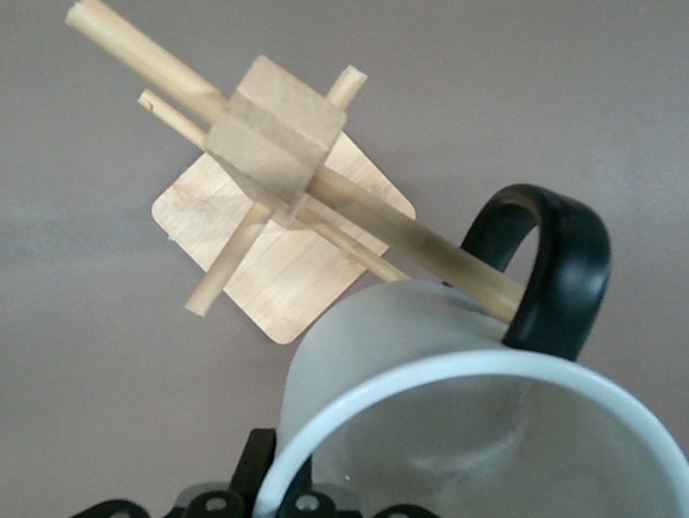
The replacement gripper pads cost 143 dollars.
Compared with the black handle at [558, 258], is the rack peg at [415, 238] closer to the camera? Return a boolean.
false
distance camera the spot at pixel [209, 336]
I need it in centimeters.
46.0 cm
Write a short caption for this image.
White mug on a wooden peg rack
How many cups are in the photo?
Just one
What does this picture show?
A white mug with a black handle is held near a wooden stand with several pegs, and one of the pegs passes through the handle.
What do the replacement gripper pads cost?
They cost 143 dollars.
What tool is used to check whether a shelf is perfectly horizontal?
A spirit level
